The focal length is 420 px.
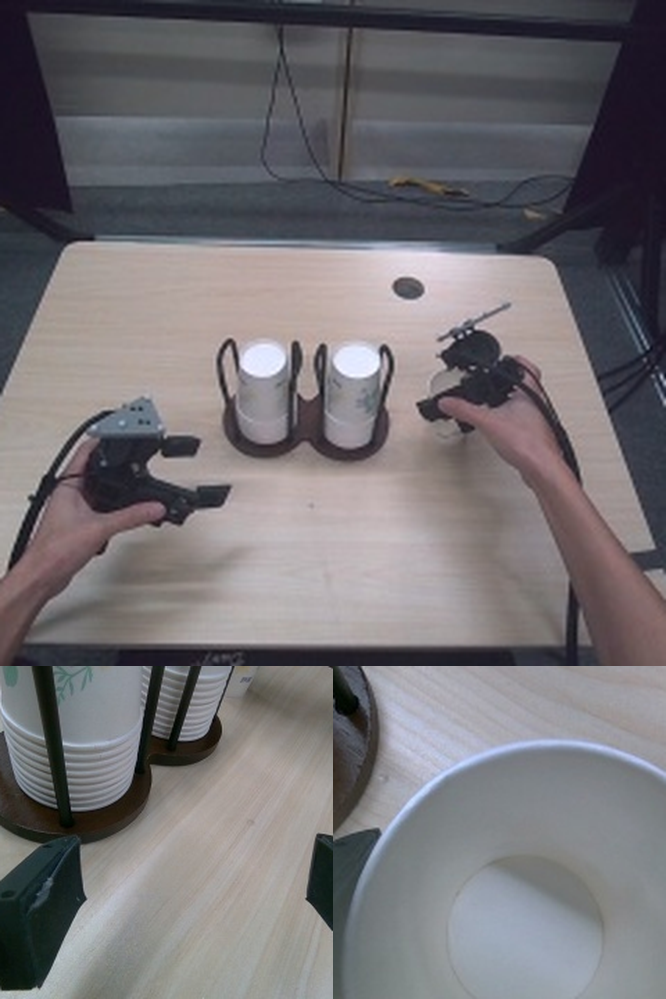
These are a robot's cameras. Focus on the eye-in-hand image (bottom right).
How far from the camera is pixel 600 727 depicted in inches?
6.32

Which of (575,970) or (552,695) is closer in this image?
(575,970)

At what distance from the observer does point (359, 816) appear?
15.2 cm

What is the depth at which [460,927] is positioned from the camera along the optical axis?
0.131 meters

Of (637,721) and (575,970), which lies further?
(637,721)

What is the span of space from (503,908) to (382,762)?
7.0cm

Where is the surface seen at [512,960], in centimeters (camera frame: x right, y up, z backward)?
(0.4, -3.9, -12.9)

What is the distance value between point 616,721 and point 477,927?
3.67 inches

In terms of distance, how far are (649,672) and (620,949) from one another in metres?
0.110

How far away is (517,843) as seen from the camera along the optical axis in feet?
0.398

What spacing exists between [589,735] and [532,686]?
0.095 feet

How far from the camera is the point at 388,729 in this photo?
0.518 feet

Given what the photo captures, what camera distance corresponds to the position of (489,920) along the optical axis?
132mm

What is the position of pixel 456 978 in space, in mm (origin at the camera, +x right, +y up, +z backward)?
(-13, -43, -124)

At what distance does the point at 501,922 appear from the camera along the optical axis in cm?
13.2

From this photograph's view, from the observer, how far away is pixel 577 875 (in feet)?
0.429

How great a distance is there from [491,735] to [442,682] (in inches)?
1.12

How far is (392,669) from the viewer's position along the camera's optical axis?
16.2 centimetres

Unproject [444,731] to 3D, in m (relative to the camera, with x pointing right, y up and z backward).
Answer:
(-0.020, 0.038, -0.158)

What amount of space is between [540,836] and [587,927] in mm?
38
